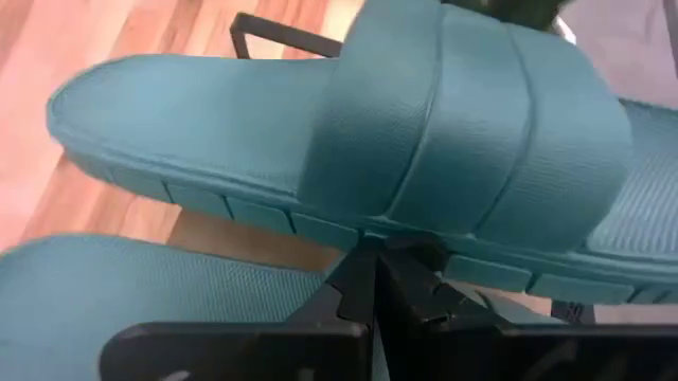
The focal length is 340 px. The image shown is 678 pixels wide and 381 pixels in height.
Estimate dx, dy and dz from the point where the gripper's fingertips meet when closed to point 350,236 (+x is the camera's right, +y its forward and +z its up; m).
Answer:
(-0.007, 0.013, 0.003)

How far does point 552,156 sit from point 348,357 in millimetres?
85

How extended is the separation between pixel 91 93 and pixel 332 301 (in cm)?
13.9

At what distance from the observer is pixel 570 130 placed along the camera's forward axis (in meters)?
0.094

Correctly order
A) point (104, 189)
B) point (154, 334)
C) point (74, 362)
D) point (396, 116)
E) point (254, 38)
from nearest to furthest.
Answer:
1. point (154, 334)
2. point (396, 116)
3. point (74, 362)
4. point (104, 189)
5. point (254, 38)

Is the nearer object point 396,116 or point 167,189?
point 396,116

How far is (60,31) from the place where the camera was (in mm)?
364

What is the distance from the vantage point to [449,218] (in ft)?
0.352

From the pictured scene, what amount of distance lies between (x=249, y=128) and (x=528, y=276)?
0.114m

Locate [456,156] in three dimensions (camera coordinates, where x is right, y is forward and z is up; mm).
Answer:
(32, 95, 10)

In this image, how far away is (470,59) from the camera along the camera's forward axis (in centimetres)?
10.2

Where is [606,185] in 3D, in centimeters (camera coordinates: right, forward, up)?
(7.4, 9.5, 0.2)

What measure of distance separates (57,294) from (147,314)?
0.037 meters

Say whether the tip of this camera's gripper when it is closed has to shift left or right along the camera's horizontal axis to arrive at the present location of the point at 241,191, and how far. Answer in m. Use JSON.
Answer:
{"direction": "left", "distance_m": 0.046}

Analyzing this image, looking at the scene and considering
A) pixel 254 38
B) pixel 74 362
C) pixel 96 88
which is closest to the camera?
pixel 74 362

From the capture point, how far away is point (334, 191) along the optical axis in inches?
4.38

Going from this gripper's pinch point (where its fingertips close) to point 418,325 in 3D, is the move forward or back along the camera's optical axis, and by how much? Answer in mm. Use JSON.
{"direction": "back", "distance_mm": 47}

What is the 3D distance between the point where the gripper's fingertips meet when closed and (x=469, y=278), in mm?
38

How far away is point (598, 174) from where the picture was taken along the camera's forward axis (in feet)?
0.309

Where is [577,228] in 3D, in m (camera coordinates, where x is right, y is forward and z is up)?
(0.071, 0.102, -0.011)

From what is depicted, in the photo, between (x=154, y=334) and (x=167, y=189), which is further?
(x=167, y=189)

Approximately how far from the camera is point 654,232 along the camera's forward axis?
0.374 ft

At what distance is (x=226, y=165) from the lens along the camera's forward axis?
126 millimetres

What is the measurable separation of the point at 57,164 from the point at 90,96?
0.795 feet

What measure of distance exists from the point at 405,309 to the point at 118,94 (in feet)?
0.457

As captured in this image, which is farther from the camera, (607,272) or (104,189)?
(104,189)

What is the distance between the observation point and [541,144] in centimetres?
9.3
